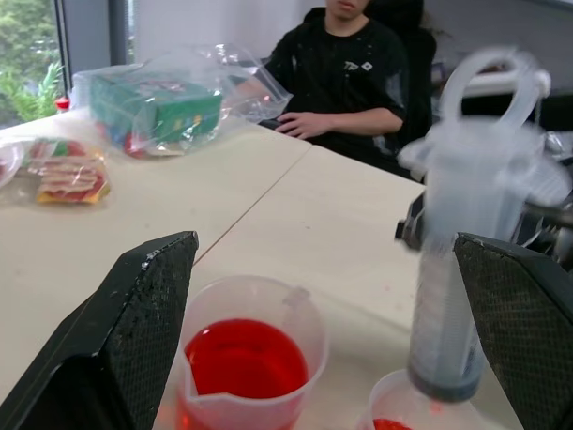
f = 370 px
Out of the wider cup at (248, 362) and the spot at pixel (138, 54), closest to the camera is the wider cup at (248, 362).
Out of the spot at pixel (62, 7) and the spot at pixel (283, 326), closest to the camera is the spot at pixel (283, 326).
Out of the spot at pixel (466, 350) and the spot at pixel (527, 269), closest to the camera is the spot at pixel (527, 269).
